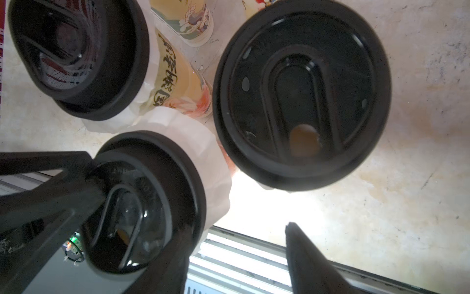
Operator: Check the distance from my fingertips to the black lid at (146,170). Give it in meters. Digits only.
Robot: 0.062
